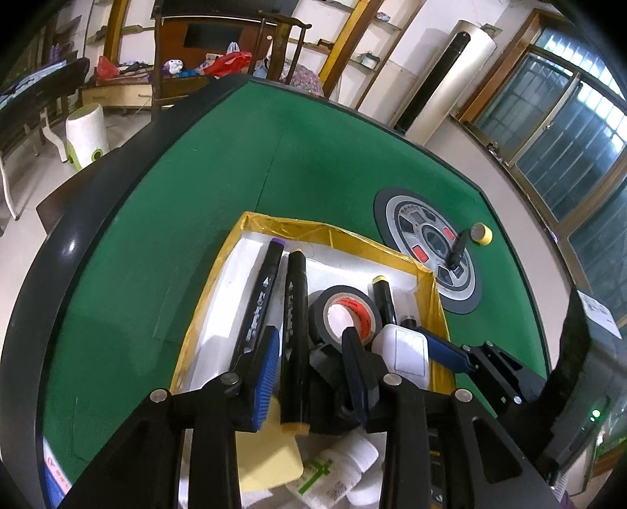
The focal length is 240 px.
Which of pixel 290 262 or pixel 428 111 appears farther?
pixel 428 111

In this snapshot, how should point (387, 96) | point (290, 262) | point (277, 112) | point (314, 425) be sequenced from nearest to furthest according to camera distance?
point (314, 425), point (290, 262), point (277, 112), point (387, 96)

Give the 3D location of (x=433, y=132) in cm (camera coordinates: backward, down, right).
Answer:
(-159.4, -116.8, 104.4)

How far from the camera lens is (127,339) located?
0.417 ft

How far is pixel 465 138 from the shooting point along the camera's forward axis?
1419 mm

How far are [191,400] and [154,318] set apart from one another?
10.3 centimetres

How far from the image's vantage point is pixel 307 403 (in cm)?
11.3

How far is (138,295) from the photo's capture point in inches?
5.73

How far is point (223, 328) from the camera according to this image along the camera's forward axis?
0.151 meters

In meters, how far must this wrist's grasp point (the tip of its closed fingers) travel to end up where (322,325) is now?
0.043

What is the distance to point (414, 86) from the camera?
1.520 metres

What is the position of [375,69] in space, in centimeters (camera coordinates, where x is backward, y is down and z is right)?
(-140.6, -165.1, 53.6)

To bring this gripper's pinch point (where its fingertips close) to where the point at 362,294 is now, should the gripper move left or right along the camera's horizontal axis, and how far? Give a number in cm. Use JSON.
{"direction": "right", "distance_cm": 4.5}

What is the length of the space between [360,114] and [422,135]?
151.9 centimetres

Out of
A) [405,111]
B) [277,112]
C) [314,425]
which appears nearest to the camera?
[314,425]

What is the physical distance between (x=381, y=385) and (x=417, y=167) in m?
0.556

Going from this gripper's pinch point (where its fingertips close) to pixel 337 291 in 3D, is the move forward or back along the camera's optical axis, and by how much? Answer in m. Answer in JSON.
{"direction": "forward", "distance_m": 0.064}

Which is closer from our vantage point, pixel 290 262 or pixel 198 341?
pixel 198 341

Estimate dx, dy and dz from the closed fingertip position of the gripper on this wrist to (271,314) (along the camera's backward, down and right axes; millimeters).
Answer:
(-38, -3, -27)

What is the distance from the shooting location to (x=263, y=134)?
0.319 m

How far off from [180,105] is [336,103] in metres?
0.419

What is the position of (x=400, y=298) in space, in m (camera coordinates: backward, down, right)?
(-0.230, 0.028, 0.091)

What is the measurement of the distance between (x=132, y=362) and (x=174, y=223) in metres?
0.124

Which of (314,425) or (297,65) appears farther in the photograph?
(297,65)

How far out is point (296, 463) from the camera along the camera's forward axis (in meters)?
0.105

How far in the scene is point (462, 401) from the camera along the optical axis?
6.0cm

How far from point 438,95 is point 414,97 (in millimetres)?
202
